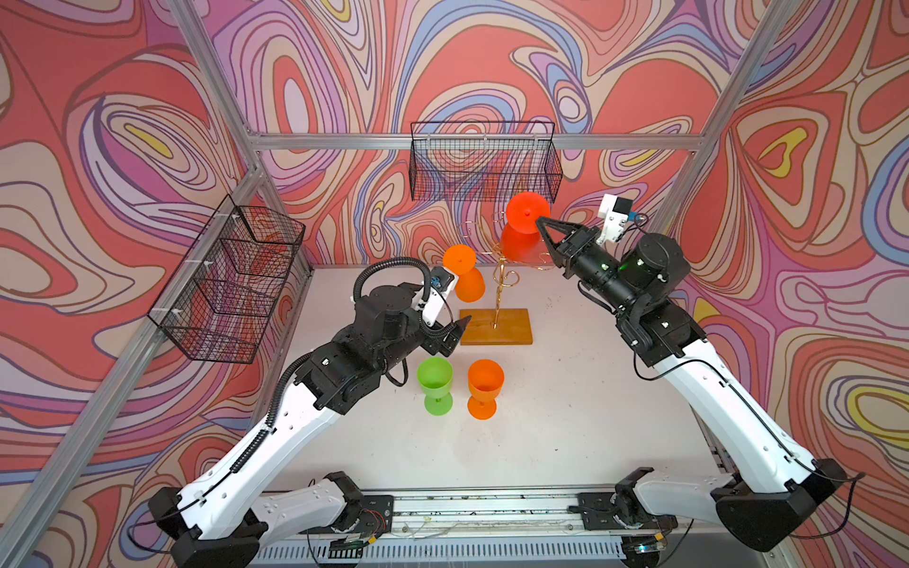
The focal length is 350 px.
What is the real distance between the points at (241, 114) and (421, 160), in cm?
45.9
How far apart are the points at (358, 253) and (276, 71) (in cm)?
56.7
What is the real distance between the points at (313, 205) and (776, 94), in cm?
119.5
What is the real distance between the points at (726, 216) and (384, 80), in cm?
91.3
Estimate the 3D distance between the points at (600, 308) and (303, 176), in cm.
90.4
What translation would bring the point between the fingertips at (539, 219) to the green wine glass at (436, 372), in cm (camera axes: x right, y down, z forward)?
-19.0, 31.4, 24.2
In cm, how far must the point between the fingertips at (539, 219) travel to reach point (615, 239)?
12.6
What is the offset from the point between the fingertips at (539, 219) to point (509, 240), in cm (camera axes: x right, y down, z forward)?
-3.1, 1.4, 13.0
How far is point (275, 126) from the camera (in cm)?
90.6
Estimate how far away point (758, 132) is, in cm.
79.1
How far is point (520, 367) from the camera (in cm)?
98.0
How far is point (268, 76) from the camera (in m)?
0.82
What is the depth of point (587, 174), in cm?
104.0
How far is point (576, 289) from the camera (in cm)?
54.6
